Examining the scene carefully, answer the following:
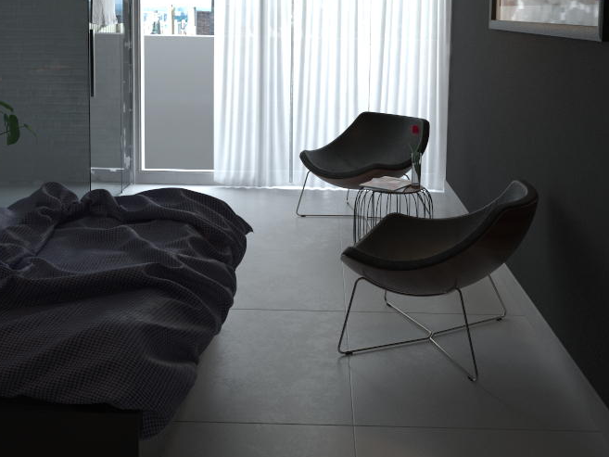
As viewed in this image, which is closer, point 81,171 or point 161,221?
point 161,221

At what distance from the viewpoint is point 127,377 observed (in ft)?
7.59

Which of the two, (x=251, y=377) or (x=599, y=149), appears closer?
(x=599, y=149)

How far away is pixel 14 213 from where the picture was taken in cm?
350

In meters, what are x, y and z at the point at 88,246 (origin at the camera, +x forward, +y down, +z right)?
(3.14, 0.06, -0.82)

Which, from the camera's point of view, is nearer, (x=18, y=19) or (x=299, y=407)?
(x=299, y=407)

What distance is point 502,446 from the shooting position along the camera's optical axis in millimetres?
2843

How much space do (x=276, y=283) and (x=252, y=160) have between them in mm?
2321

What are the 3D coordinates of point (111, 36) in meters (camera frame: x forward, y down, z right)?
(5.75, -1.37, -1.38)

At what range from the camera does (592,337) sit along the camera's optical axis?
3.03m

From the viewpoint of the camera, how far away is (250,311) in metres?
3.98

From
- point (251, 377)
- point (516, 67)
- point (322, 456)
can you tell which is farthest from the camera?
point (516, 67)

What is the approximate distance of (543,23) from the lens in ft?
11.4

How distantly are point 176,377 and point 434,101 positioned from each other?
4.34 metres

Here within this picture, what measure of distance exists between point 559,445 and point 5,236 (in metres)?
2.14

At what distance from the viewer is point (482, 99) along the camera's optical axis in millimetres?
5003

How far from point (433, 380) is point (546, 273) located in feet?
2.45

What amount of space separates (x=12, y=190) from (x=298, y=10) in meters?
2.48

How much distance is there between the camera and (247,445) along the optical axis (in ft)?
9.28

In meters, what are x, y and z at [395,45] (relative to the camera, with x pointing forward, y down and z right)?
(6.26, -1.42, 0.71)

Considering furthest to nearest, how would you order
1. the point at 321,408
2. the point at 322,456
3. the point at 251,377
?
1. the point at 251,377
2. the point at 321,408
3. the point at 322,456

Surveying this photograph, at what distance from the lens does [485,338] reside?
3.71 metres

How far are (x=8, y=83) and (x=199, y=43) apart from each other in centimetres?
166
